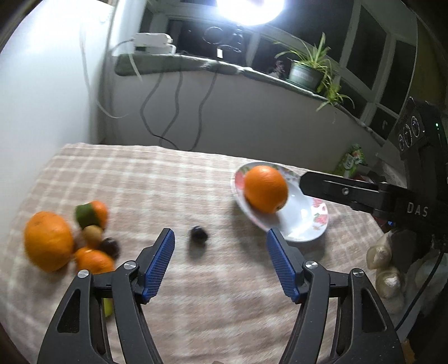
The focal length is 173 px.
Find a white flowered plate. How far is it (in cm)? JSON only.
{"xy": [300, 226], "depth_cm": 25.0}
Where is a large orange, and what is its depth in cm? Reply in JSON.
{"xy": [265, 187], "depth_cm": 22.8}
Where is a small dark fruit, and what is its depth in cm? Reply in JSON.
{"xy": [198, 235], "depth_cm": 19.8}
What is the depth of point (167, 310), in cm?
13.4
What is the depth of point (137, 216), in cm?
21.2
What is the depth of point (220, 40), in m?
0.50
